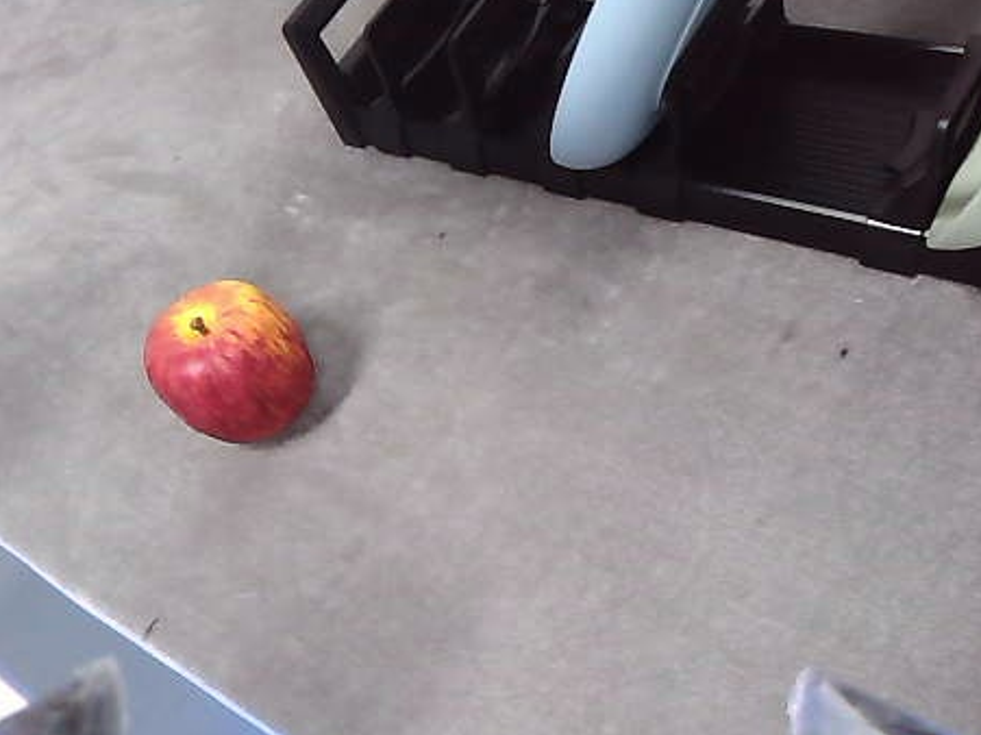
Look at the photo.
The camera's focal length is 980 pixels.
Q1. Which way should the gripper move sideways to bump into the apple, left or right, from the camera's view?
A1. left

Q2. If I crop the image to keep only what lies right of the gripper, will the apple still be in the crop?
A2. no

